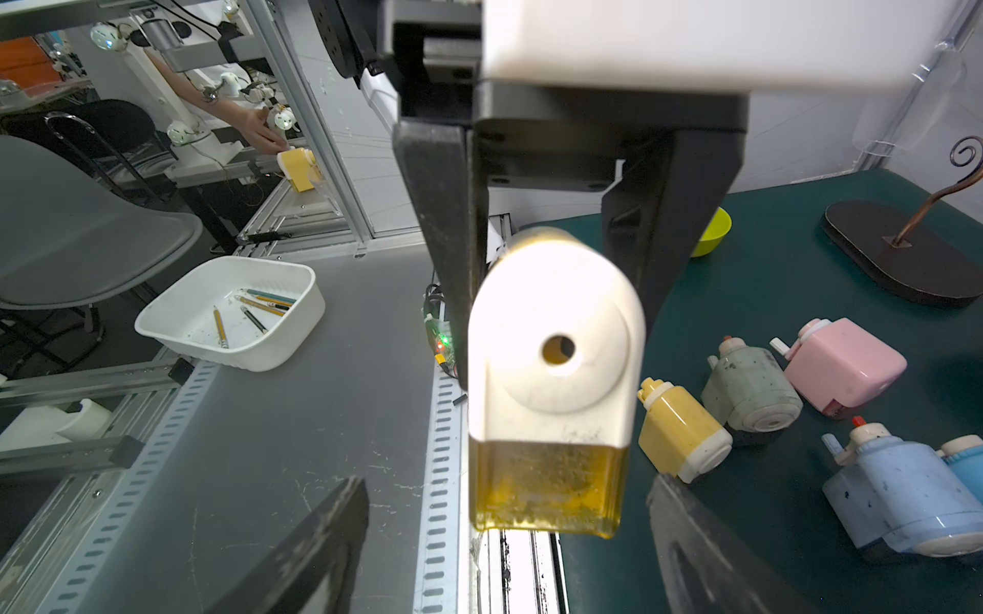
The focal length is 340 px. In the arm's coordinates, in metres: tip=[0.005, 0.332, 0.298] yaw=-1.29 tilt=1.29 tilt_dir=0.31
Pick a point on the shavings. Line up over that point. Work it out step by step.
Shavings: pixel (532, 462)
Spot straight below the gripper: (508, 501)
Gap right in the image ≈ 0.008 m
Gap up in the image ≈ 0.007 m
Image right, in the arm's axes = (cos(yaw), sin(yaw)) = (cos(-1.29), sin(-1.29)) = (0.277, -0.961)
Image up, in the arm's axes = (-sin(yaw), cos(yaw)) = (0.961, 0.277)
Move = gap right × image right + gap up × image up = 0.008 × (0.277, -0.961) + 0.007 × (0.961, 0.277) = (0.009, -0.006) m
New position = tip + move = (0.005, 0.332) + (0.009, -0.006) = (0.014, 0.326) m
Length of the move = √(0.009² + (-0.006)²) = 0.011 m
Lined up before the move (within 0.02 m)? 0.011 < 0.02, so yes
